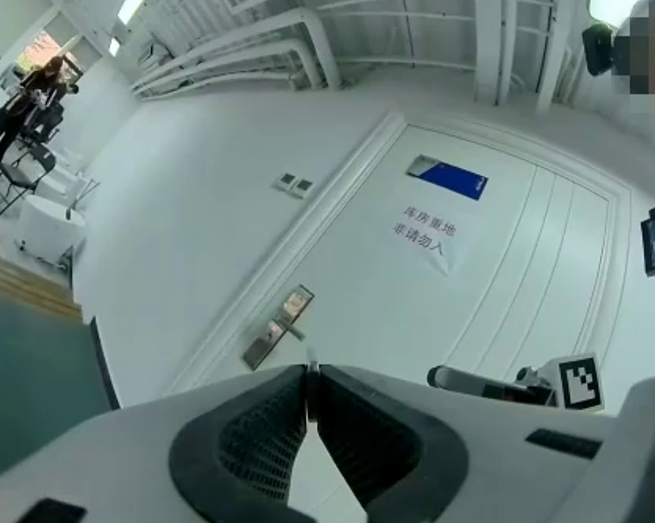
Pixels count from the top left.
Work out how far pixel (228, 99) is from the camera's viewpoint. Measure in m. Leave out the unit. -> 1.814
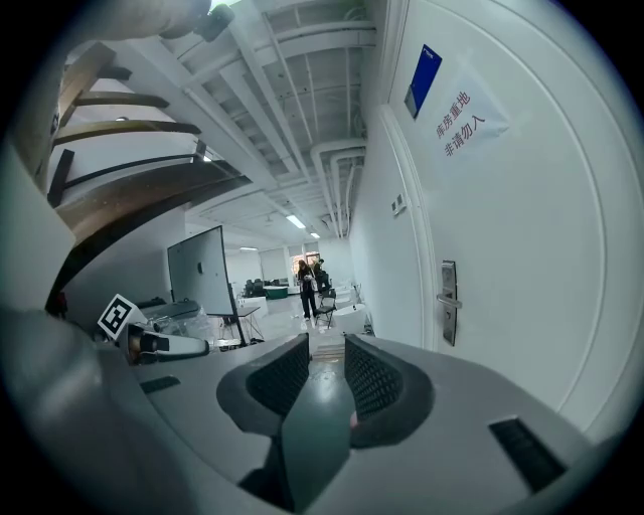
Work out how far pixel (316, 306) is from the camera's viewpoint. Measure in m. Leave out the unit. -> 4.056
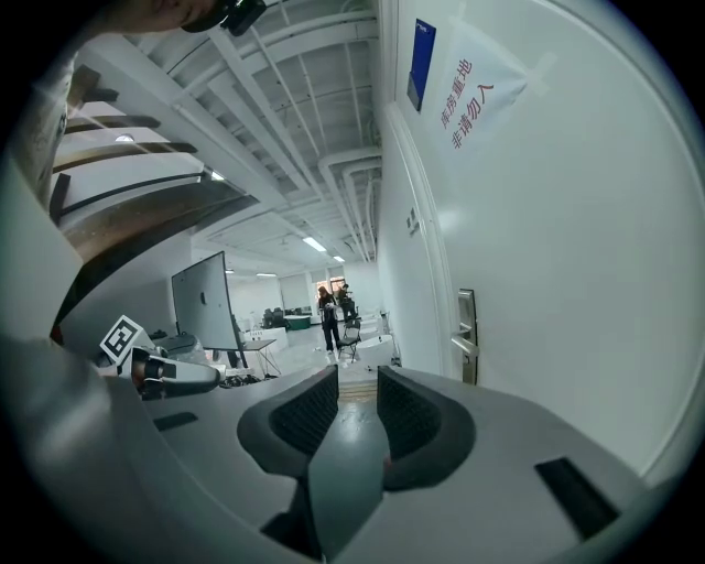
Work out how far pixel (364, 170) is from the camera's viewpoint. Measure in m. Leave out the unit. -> 1.422
